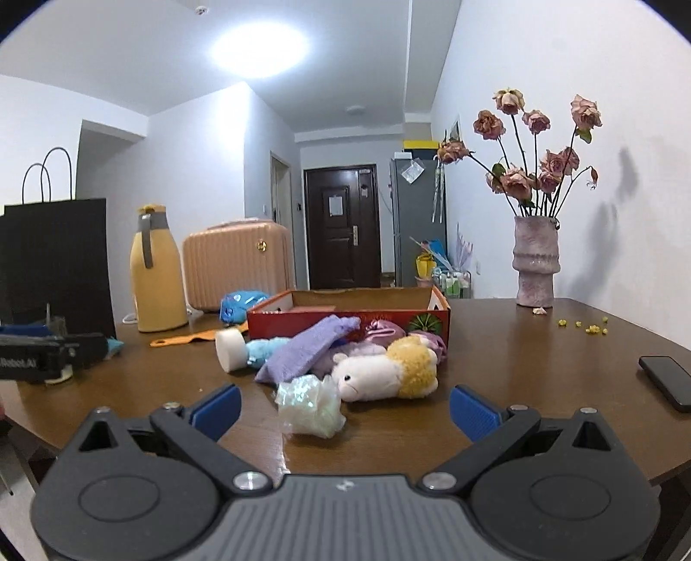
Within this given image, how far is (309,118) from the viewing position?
3.853 metres

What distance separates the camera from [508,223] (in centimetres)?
140.0

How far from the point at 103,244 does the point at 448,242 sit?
9.942ft

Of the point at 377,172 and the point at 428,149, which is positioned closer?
the point at 428,149

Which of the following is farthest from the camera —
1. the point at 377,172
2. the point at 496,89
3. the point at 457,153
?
the point at 377,172

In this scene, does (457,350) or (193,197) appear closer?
(457,350)

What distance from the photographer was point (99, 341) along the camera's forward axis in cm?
17.0

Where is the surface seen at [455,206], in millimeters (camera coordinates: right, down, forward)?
(957, -932, 2624)

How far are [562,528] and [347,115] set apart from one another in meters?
4.693

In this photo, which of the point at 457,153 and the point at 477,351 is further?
the point at 457,153

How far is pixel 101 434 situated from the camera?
0.213ft

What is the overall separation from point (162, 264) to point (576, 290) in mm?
1158

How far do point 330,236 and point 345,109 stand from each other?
2.020m

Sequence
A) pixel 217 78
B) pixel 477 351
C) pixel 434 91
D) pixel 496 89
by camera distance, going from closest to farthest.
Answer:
pixel 477 351
pixel 496 89
pixel 217 78
pixel 434 91

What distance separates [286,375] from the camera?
354 mm

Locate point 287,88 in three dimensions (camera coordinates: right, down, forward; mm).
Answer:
(-665, -2481, 2904)

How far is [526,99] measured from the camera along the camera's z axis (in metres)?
0.914

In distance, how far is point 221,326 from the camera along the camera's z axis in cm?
70.7

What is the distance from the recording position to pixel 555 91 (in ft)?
2.269

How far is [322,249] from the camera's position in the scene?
5061 millimetres

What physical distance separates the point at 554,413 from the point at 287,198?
449.9cm

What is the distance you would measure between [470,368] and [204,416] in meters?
0.384

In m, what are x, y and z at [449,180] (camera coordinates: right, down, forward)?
(0.971, -1.243, 2.754)
